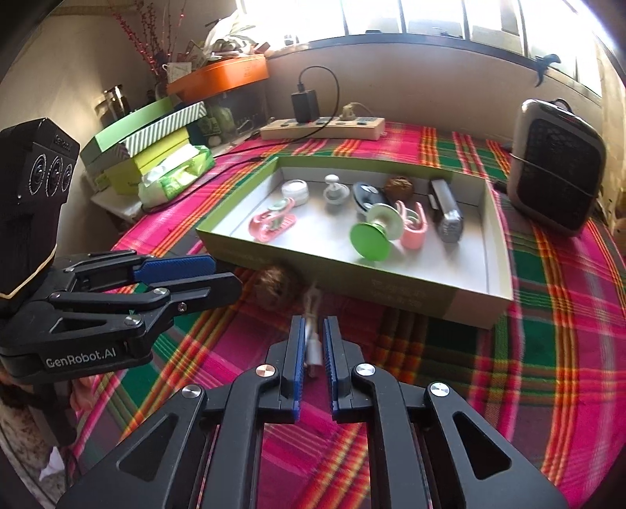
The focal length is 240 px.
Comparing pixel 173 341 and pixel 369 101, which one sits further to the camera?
pixel 369 101

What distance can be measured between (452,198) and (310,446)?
0.678ft

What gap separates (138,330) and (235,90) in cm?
60.3

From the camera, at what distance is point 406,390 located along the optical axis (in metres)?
0.069

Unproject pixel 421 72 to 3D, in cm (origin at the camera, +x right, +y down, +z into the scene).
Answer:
(23.3, -40.0, 34.7)

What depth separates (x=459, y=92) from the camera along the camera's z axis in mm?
333

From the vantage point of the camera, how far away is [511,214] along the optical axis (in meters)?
0.191

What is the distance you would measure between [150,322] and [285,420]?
0.064 metres

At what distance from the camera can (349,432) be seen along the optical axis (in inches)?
4.07

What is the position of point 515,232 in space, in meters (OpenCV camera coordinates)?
(0.202, -0.030, 0.173)

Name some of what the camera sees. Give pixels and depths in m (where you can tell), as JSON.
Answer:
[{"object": "plaid cloth", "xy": [508, 371]}, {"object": "box", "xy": [391, 289], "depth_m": 0.136}, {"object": "coiled white cable", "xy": [313, 345]}]

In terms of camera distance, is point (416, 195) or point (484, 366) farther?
point (416, 195)

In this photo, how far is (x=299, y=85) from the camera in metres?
0.383

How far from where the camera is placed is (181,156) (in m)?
0.346

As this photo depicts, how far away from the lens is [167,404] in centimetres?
5.6

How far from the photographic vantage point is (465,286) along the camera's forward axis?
14.9 cm

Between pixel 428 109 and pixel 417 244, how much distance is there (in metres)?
0.422

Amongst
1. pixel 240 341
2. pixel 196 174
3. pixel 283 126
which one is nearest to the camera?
pixel 240 341
